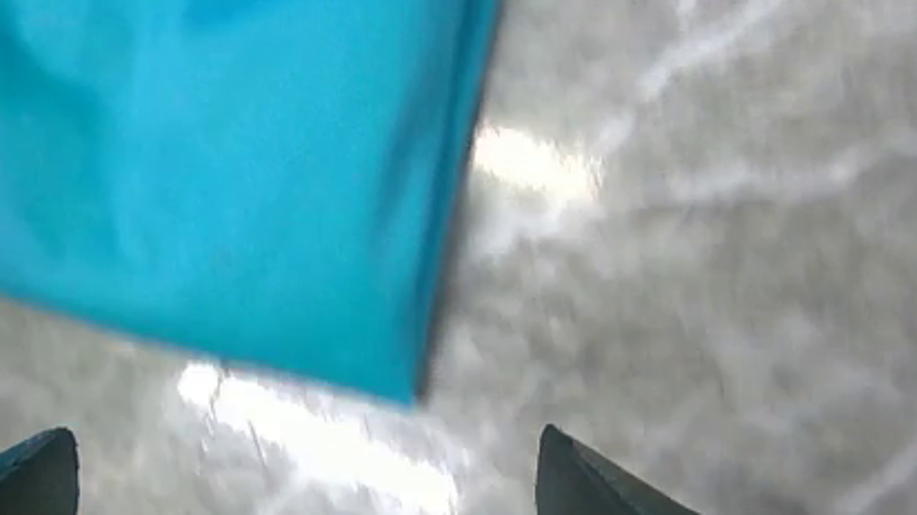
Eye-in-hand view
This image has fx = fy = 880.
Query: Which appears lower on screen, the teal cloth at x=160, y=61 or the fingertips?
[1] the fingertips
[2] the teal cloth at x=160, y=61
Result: 1
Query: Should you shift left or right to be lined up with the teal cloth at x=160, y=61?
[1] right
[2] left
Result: 2
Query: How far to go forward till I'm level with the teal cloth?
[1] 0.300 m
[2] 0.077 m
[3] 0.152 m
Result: 3
